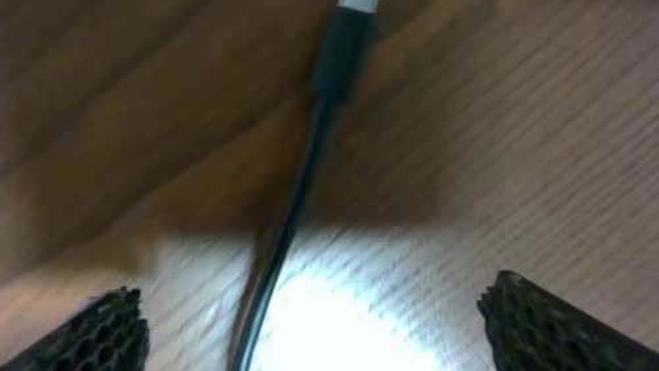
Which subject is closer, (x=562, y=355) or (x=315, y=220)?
(x=562, y=355)

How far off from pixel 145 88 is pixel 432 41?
0.245 ft

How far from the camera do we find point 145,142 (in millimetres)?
105

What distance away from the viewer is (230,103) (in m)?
0.107

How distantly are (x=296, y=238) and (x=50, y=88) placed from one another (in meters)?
0.073

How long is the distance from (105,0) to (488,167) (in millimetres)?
109

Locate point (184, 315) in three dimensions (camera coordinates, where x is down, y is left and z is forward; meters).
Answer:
(0.035, 0.040, 0.116)

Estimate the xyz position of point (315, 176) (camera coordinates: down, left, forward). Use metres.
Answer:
(-0.002, 0.004, 0.114)

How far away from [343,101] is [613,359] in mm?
75

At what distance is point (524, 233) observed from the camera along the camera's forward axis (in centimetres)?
12.9

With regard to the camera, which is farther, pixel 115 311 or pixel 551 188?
pixel 551 188

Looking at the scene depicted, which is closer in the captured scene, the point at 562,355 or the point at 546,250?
the point at 562,355

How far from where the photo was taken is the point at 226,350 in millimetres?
120

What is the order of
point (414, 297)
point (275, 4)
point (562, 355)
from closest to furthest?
point (562, 355) → point (275, 4) → point (414, 297)

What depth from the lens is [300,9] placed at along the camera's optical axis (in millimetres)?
105

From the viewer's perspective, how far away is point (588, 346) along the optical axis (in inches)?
2.81

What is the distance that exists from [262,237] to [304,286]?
0.018 m

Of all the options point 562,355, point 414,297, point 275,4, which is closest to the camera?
point 562,355

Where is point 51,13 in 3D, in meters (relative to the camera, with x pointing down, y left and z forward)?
(-0.041, 0.066, 0.095)

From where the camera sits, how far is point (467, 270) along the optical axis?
0.128m

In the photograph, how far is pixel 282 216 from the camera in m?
0.115

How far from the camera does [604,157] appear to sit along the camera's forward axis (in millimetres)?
128

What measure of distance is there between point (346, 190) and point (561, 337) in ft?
0.191
